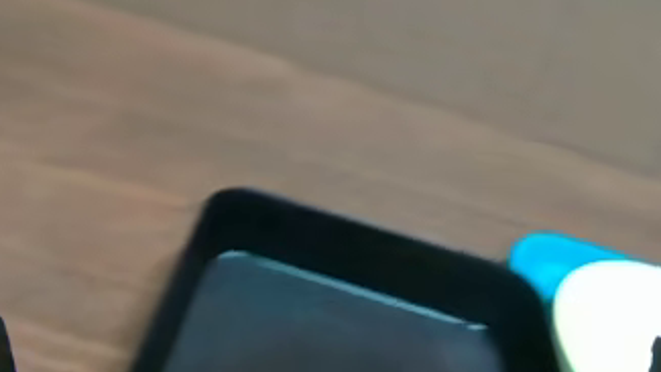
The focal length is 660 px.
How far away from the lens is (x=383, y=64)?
623mm

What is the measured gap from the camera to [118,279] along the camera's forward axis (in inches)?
13.44

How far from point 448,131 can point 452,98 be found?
50mm

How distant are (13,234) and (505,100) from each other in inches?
17.68

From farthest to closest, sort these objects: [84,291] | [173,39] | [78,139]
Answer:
[173,39] → [78,139] → [84,291]

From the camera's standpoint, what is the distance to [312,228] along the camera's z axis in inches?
14.39

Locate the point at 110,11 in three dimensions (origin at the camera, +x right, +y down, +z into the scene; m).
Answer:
(-0.204, -0.162, 0.600)

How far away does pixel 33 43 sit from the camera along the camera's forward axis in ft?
1.673

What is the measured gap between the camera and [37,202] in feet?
1.212

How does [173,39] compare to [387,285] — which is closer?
[387,285]

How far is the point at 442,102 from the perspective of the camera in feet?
2.087

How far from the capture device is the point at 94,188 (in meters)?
0.393

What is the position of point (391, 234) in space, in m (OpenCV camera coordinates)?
(0.033, 0.026, 0.366)

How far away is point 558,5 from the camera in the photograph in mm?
578

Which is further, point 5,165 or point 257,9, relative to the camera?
point 257,9

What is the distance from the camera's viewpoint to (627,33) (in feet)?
1.918

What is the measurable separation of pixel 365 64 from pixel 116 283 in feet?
1.178

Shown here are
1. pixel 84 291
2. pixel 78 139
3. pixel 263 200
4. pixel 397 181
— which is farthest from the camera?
pixel 397 181

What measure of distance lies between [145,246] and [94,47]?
0.240 metres

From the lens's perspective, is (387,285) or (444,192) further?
(444,192)

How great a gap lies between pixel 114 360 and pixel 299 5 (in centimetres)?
39.4

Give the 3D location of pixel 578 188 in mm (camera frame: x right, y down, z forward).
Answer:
(217, 1, 579)

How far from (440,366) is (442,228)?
0.423 ft
